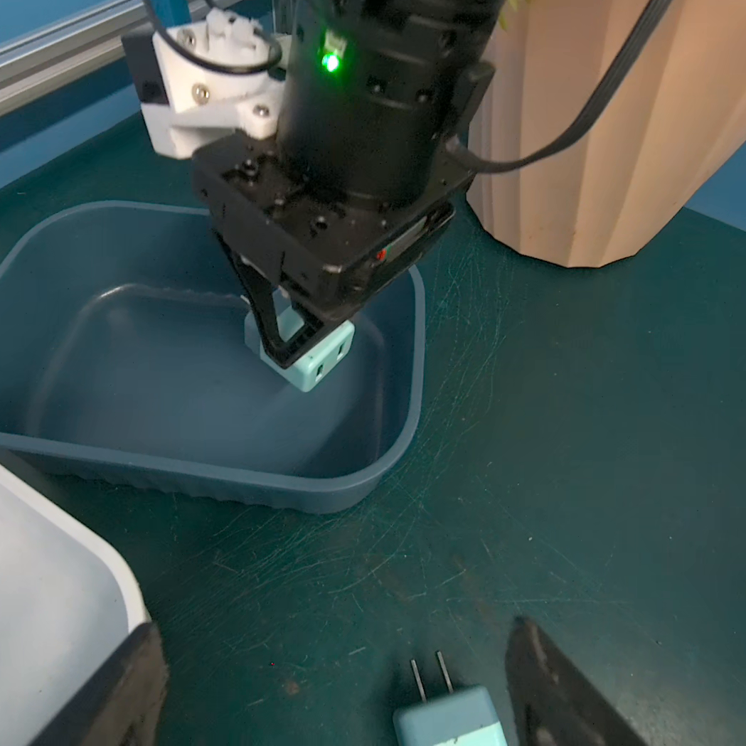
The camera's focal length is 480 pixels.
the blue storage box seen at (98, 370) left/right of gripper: left
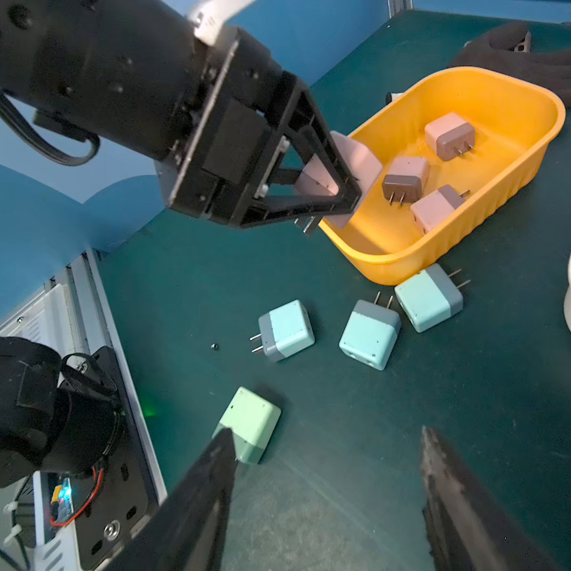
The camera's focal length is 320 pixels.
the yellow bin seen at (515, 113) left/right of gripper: right
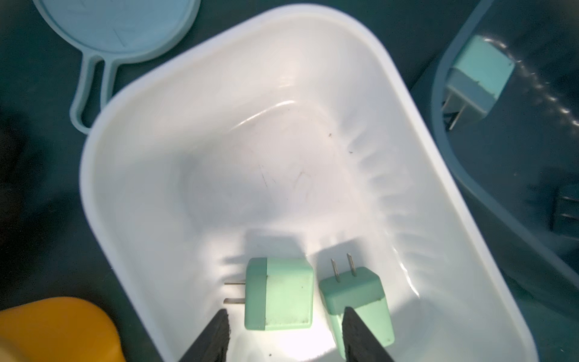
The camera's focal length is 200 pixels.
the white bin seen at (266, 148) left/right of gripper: left
